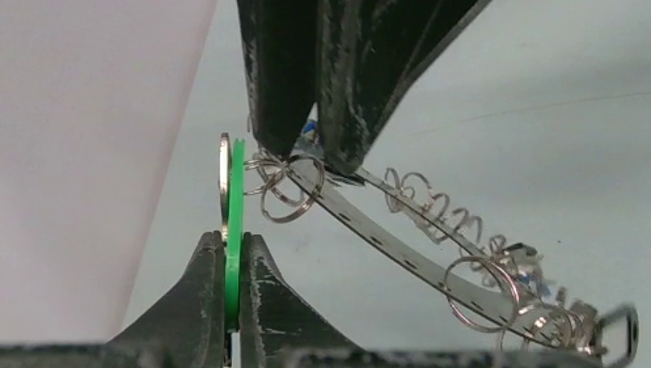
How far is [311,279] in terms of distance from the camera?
0.526 m

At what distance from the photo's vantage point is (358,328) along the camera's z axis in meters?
0.478

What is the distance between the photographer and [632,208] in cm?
38.4

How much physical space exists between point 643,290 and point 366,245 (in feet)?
0.673

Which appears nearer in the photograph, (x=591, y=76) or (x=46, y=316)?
(x=591, y=76)

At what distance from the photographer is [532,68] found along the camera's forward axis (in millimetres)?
460

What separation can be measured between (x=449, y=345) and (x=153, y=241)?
41.9 centimetres

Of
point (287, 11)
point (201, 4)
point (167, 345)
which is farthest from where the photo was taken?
point (201, 4)

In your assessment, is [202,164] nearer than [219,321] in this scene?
No

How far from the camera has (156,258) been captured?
69.1 centimetres

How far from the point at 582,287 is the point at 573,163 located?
86mm

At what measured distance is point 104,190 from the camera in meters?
0.682

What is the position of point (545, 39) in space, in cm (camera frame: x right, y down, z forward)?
(16.7, -11.2, 46.2)

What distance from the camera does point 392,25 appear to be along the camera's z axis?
14.1cm

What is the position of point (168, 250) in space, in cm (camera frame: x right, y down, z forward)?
(-19.6, 8.3, 68.0)

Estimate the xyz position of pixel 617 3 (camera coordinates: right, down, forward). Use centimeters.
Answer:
(20.8, -13.1, 43.7)

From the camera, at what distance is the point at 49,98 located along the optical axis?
628mm

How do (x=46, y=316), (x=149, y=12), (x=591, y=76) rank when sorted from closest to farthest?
1. (x=591, y=76)
2. (x=46, y=316)
3. (x=149, y=12)

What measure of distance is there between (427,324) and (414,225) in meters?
0.080

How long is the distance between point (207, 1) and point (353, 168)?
0.732 meters

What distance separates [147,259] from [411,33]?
2.047ft

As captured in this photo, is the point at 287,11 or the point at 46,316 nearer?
the point at 287,11

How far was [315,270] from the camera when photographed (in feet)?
1.733
